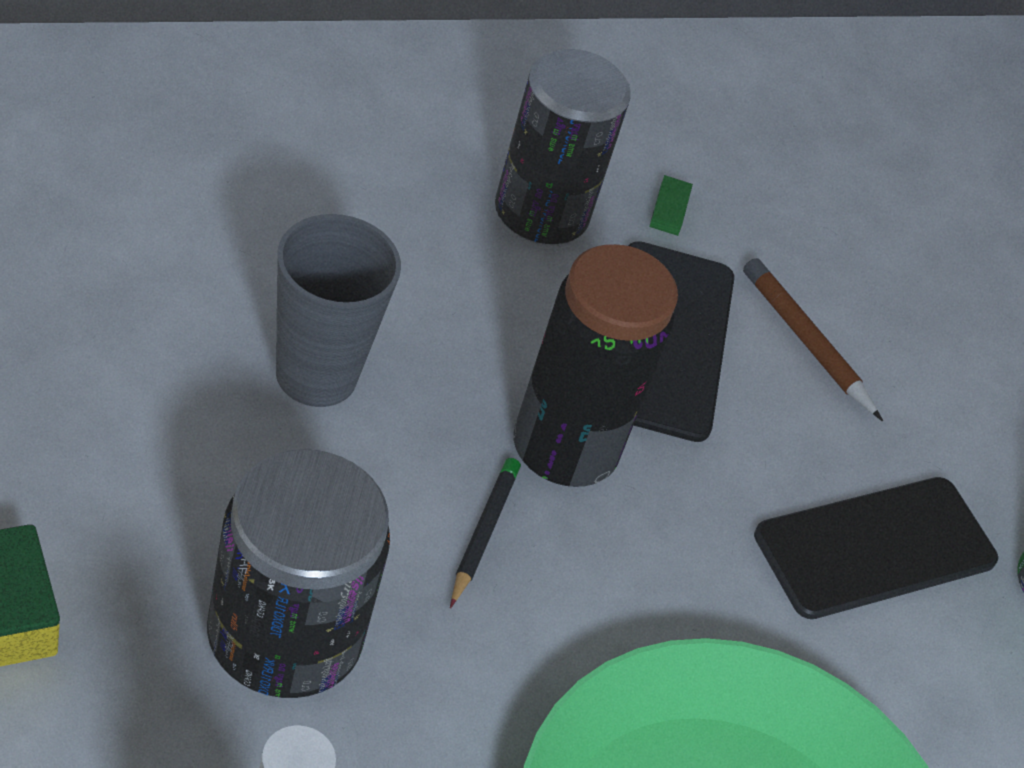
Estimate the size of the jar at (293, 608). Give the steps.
Real size ~ 13.9 cm
Edge pixels: (279, 697), (320, 451)
Size in pixels = sqrt((320 - 279)**2 + (697 - 451)**2) = 249 px
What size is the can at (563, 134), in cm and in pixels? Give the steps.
Real size ~ 13.2 cm
Edge pixels: (530, 240), (590, 52)
Size in pixels = sqrt((590 - 530)**2 + (240 - 52)**2) = 197 px
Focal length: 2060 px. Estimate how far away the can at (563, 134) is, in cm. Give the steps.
Depth = focal length * real size / size in pixels = 2060 * 13.2 / 197 = 138.0 cm
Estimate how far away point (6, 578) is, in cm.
108.9
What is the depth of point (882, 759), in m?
1.134
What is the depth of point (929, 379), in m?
1.368
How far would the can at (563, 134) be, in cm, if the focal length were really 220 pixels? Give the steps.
Depth = focal length * real size / size in pixels = 220 * 13.2 / 197 = 14.7 cm
